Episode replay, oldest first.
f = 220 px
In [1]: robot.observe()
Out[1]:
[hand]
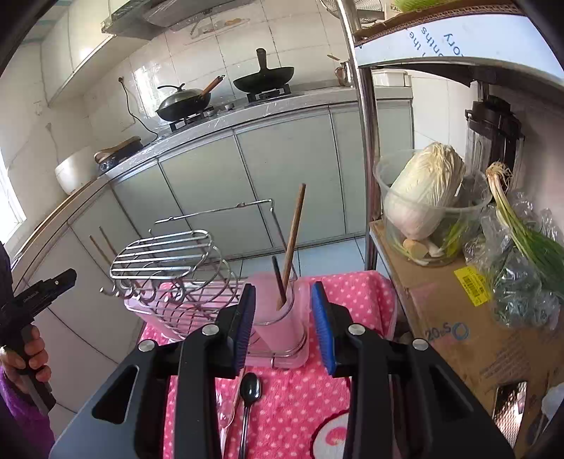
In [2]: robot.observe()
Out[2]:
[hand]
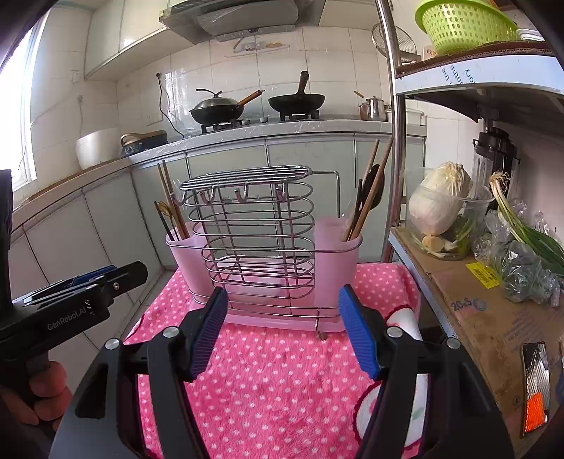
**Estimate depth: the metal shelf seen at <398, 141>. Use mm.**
About 440 mm.

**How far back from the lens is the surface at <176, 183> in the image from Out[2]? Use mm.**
About 990 mm.

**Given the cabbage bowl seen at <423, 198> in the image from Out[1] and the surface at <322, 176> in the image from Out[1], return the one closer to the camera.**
The cabbage bowl seen at <423, 198> in the image from Out[1].

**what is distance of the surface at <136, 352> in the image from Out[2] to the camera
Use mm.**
About 64 mm.

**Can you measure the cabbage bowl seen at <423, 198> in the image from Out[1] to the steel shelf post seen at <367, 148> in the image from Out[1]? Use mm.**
About 163 mm.

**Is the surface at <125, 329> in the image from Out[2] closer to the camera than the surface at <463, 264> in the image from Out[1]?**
No.

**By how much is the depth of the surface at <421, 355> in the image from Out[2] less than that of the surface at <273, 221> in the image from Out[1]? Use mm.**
1013 mm.

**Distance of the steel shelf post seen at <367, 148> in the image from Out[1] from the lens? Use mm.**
About 398 mm.

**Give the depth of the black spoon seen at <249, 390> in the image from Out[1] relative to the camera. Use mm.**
About 270 mm.

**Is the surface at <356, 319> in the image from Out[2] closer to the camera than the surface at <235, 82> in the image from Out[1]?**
Yes.

